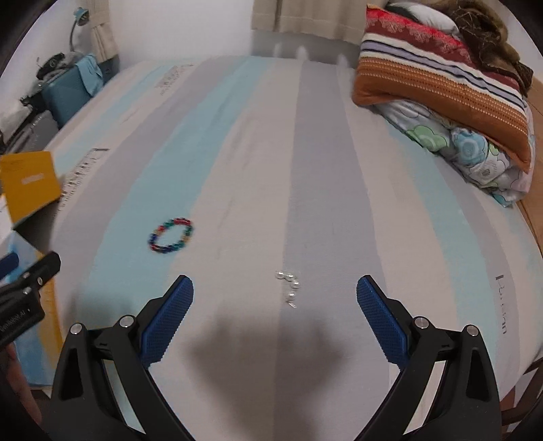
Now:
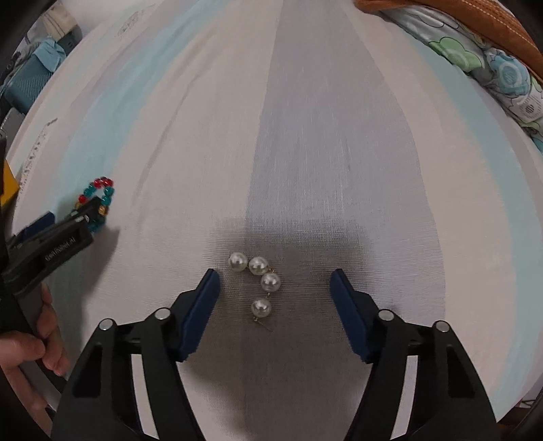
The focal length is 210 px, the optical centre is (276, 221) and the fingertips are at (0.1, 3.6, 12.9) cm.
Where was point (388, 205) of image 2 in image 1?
[354, 253]
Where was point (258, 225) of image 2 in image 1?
[289, 257]
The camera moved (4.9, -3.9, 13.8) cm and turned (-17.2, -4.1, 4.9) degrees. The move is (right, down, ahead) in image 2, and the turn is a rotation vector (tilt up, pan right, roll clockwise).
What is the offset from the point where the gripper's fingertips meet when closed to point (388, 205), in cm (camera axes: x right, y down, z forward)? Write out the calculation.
Match in image 1: (354, 253)
Lens distortion: too large to triangulate
Depth by eye: about 14.0 cm
Right of the camera: about 8.3 cm
Down from the camera: about -1.2 cm
Offset = (right, down, depth) - fingertips = (8.3, -1.2, 14.0) - (0.1, 3.6, 12.9) = (8.2, -4.8, 1.1) cm
Between the fingers? no
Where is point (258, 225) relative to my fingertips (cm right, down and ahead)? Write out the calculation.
Match in image 1: (289, 257)
Lens distortion: small
Without the rotation = (289, 257) rotated by (17.2, 4.1, -4.9) degrees = (304, 192)
Shift in x = 304 - 258 = 46 px
Pixels from centre = 304 - 276 = 28 px
Depth = (focal length * move right - pixels from centre * move ahead) / shift = (210 * 4.9 - 28 * 13.8) / 46 = (1029 - 386.4) / 46 = 642.6 / 46 = 14.0 cm
Right of the camera = (x - centre x) * depth / focal length = (258 - 276) * 14.0 / 210 = -1.2 cm
Down from the camera = (y - centre y) * depth / focal length = (225 - 221) * 14.0 / 210 = 0.3 cm
Offset = (right, down, depth) - fingertips = (-1.2, 0.3, 14.0) - (0.1, 3.6, 12.9) = (-1.3, -3.3, 1.1) cm
Between the fingers? no
